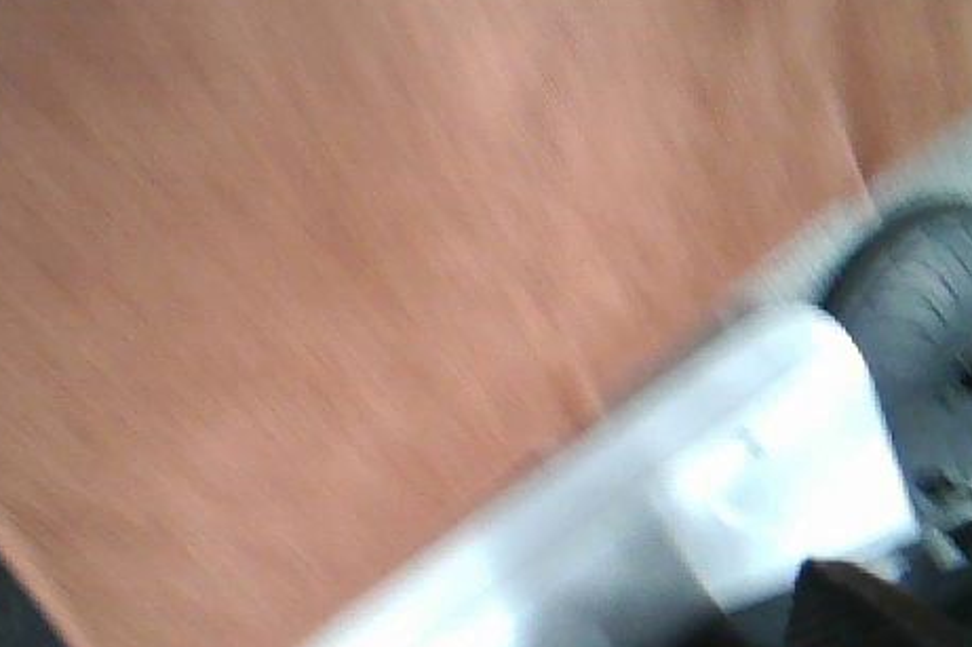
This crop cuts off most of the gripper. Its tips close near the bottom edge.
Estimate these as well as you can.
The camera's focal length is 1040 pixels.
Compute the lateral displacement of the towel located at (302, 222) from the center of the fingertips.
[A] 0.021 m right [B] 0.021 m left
[B] 0.021 m left
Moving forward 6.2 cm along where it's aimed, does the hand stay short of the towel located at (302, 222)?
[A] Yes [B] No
[A] Yes
